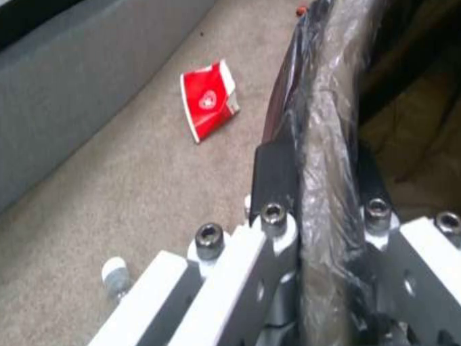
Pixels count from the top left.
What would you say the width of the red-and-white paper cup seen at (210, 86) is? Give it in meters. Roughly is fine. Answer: approximately 0.10 m
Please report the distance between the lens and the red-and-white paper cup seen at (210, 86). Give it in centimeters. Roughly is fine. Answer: approximately 69 cm
